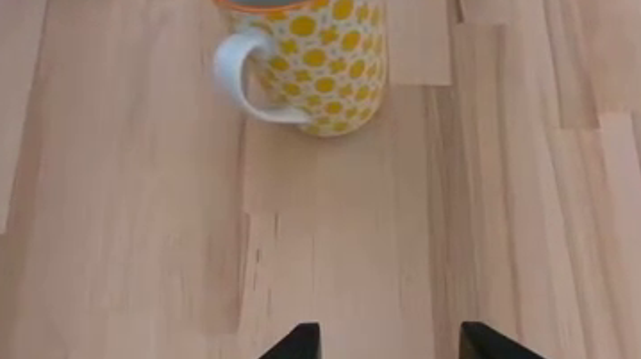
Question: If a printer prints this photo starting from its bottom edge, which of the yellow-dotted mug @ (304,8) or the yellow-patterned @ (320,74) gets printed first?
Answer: The yellow-patterned.

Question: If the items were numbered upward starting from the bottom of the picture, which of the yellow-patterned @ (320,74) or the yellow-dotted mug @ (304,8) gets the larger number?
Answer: The yellow-dotted mug.

